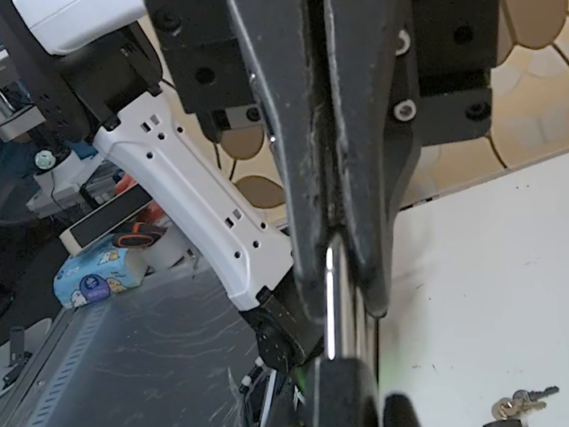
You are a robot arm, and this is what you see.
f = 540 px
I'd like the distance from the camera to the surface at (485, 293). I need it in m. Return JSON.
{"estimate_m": 0.58}
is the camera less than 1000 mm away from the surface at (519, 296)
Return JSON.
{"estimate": true}
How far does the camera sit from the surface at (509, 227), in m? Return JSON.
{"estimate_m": 0.63}
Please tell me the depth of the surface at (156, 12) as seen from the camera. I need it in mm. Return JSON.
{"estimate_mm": 151}
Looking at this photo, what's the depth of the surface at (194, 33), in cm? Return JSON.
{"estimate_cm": 15}
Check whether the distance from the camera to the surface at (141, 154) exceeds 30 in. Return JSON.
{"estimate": false}
